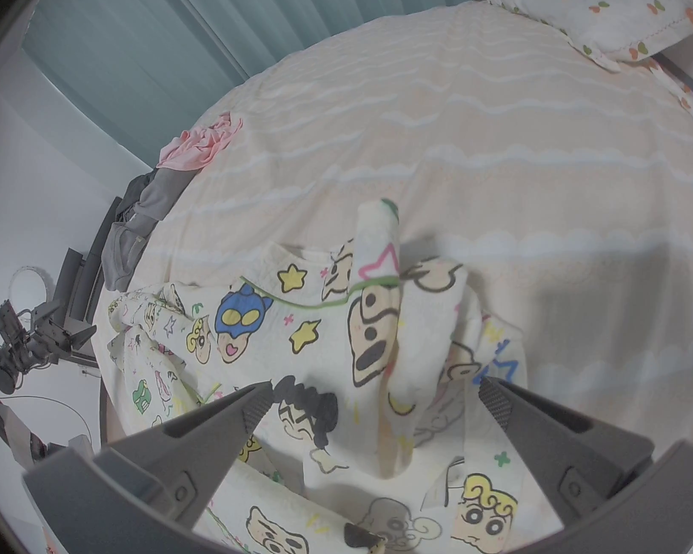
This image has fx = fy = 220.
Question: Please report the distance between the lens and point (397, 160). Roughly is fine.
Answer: 6in.

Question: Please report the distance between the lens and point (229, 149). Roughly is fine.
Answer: 15in.

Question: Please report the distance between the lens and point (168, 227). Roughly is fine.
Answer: 15in.

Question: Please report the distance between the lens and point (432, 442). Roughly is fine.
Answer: 4in.

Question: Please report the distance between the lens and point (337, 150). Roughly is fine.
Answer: 8in.

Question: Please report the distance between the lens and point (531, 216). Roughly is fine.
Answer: 4in.

